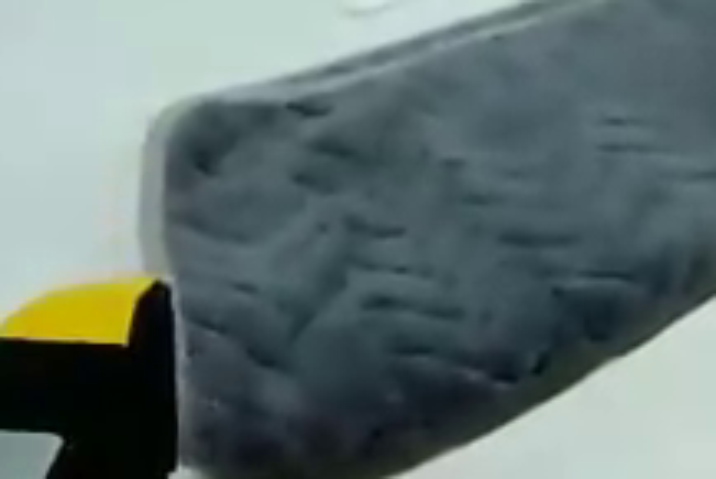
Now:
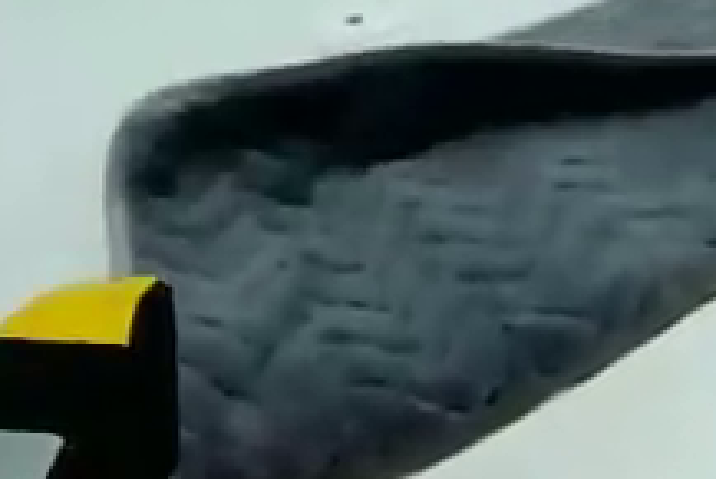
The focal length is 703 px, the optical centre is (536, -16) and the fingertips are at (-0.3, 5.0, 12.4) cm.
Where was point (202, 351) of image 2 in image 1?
[236, 318]
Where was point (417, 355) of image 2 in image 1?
[461, 321]
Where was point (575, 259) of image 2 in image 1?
[623, 221]
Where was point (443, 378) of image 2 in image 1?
[489, 347]
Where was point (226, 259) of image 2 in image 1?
[262, 220]
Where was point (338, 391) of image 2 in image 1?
[379, 359]
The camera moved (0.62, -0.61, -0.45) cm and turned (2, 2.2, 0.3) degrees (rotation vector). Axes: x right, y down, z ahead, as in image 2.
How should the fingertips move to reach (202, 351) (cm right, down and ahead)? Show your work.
Match in image 1: (236, 318)
Lens distortion: too large to triangulate
Depth ≈ 14.6 cm
Right of the camera ≈ -8.5 cm
Down from the camera ≈ 9.3 cm
Offset = (right, down, depth) - fingertips = (-8.5, 9.3, 14.6) - (-0.3, 5.0, 12.4) = (-8.2, 4.3, 2.2) cm
Would closing now pinch that exact spot? no
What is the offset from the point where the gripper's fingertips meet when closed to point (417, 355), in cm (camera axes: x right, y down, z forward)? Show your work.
Match in image 1: (461, 321)
Lens distortion: too large to triangulate
Depth ≈ 16.6 cm
Right of the camera ≈ -3.1 cm
Down from the camera ≈ 9.8 cm
Offset = (right, down, depth) - fingertips = (-3.1, 9.8, 16.6) - (-0.3, 5.0, 12.4) = (-2.8, 4.8, 4.2) cm
Would closing now pinch that exact spot? no
